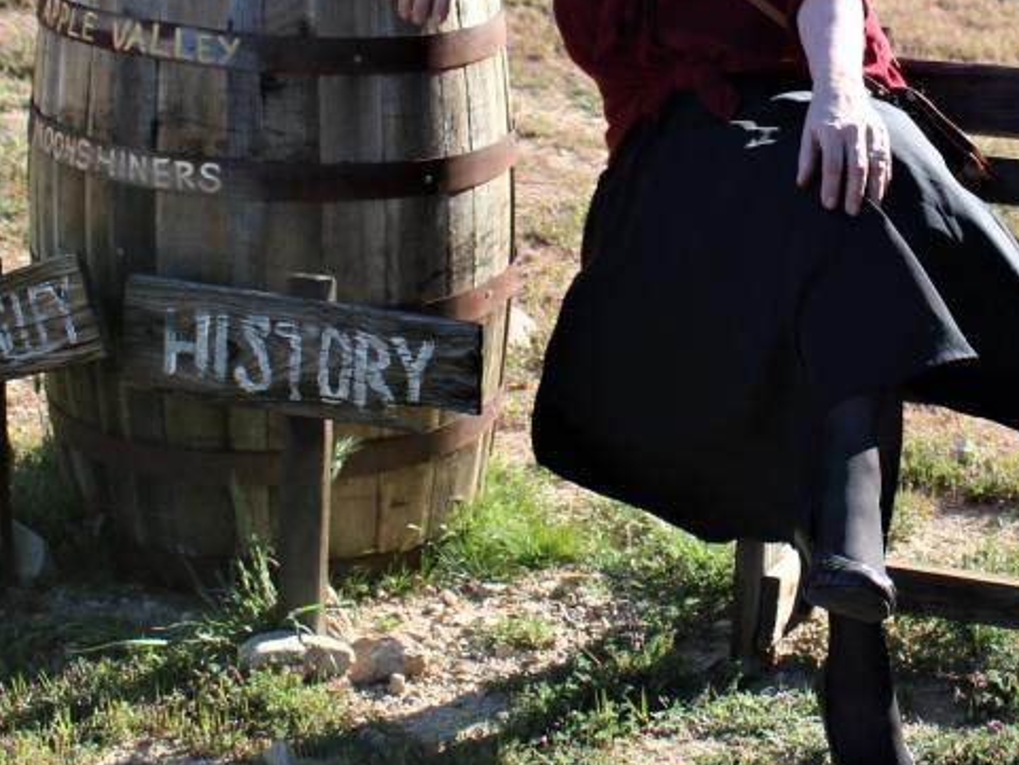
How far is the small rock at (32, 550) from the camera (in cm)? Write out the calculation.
Endpoints: (24, 524), (30, 586)
Real size ≈ 11.1 cm
Size in pixels = √((30 − 24)² + (586 − 524)²) = 62 px
Focal length ≈ 2240 px
Distance from the camera = focal length × real size / size in pixels = 2240 × 11.1 / 62 = 401.0 cm
